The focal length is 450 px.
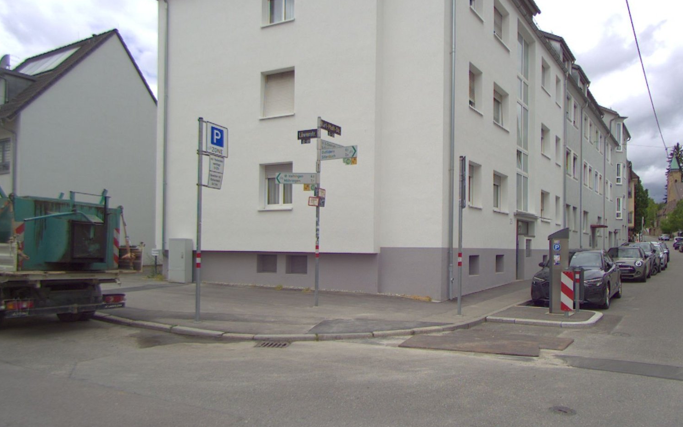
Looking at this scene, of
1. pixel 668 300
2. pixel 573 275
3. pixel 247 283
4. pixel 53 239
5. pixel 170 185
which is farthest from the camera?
pixel 170 185

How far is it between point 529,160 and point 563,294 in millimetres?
10950

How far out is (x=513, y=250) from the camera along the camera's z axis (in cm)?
1714

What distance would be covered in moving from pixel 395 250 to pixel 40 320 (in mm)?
8104

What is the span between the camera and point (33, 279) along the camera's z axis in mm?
7632

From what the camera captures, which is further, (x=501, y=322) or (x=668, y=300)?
(x=668, y=300)

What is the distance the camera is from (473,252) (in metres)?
13.6

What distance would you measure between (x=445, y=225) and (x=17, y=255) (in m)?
9.06

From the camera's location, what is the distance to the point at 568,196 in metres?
24.3

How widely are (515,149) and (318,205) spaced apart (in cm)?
1016

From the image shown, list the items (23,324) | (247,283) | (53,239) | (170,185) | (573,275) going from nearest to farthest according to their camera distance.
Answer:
(53,239), (23,324), (573,275), (247,283), (170,185)

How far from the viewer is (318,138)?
35.3 ft

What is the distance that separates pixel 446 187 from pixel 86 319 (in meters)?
8.74

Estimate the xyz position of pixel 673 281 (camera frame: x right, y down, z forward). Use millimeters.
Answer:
(12235, 2380, 15907)

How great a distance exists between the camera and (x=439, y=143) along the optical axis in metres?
11.8

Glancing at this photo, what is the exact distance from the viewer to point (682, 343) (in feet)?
21.4

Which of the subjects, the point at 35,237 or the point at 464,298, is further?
the point at 464,298

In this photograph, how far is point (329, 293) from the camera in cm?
1212

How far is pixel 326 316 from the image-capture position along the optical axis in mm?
8917

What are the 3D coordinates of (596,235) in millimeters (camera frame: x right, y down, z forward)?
(18330, 1516, 31514)

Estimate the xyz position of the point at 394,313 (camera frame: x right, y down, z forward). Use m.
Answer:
(1.10, 1.99, 9.21)

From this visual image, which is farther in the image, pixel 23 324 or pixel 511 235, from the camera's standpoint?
pixel 511 235

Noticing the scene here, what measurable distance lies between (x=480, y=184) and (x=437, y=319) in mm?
6483
